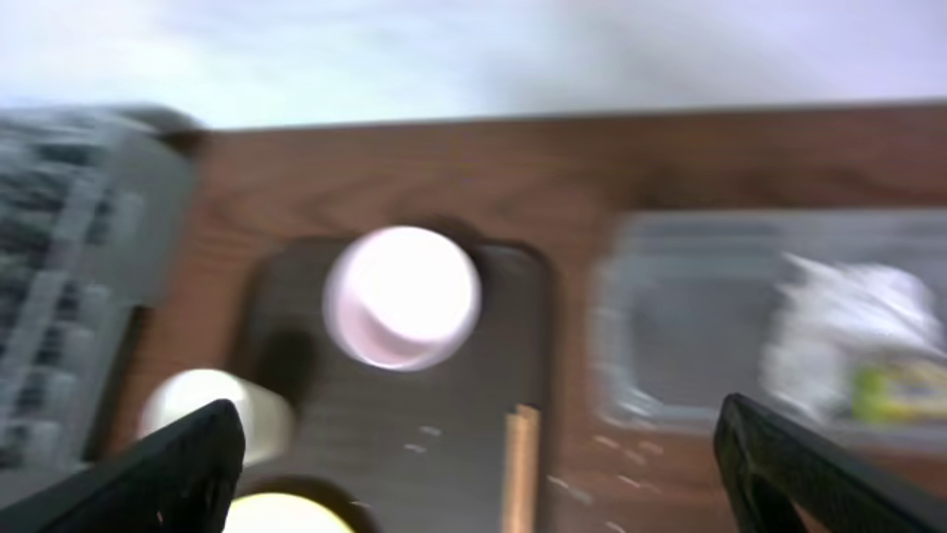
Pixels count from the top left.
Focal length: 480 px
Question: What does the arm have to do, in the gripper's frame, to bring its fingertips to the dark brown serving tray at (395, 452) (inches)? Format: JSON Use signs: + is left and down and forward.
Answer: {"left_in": 2.5, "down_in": 9.3, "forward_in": 8.9}

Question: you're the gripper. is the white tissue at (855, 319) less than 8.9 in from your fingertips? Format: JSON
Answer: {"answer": false}

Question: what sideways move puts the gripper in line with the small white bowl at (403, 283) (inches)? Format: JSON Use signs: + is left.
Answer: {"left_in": 2.4}

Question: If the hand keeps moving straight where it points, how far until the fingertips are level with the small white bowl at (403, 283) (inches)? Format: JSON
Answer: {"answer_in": 12.5}

